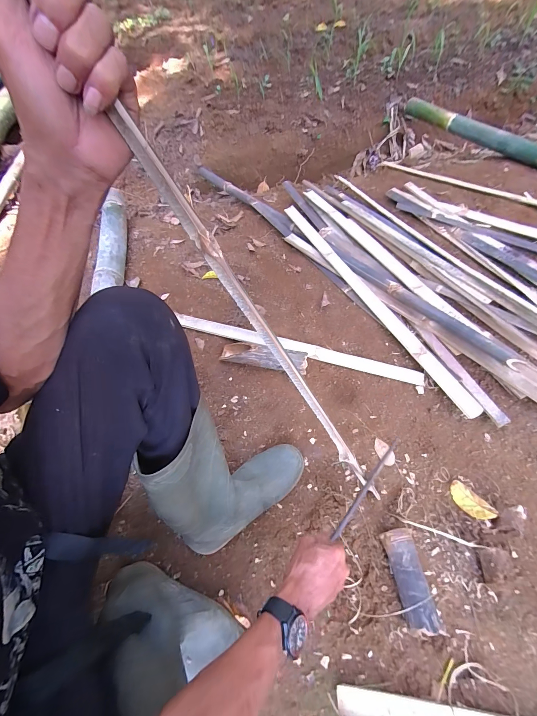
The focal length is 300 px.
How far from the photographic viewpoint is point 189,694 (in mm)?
264

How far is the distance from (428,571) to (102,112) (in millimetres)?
745

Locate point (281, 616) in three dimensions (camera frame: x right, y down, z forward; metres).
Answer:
(0.015, 0.293, 0.334)

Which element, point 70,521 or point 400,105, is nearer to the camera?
point 70,521

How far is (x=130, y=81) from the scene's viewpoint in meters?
0.20

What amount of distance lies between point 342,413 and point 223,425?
27.6 cm

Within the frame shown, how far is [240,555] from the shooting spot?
552mm

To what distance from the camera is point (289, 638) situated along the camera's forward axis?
0.33m

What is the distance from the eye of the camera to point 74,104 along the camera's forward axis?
194 millimetres

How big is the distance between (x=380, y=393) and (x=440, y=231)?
603 mm

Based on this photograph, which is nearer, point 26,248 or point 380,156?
point 26,248

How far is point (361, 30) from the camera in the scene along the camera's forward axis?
1864 millimetres

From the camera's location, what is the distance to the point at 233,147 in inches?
56.68

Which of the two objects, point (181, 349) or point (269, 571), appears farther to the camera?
point (269, 571)

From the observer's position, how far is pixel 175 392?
34.4 cm

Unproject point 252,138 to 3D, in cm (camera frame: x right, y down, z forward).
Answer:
(-7.7, -107.6, 144.4)

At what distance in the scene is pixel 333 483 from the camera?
607 mm

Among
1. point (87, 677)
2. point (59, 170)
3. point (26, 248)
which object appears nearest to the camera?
point (59, 170)

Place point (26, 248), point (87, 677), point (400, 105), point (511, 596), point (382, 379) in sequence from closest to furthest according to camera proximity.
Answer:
point (26, 248) < point (87, 677) < point (511, 596) < point (382, 379) < point (400, 105)

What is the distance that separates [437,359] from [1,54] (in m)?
0.77

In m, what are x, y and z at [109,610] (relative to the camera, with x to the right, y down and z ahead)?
(-0.218, 0.346, 0.404)

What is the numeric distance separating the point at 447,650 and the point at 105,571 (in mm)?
592

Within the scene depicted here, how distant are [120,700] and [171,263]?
0.93 metres
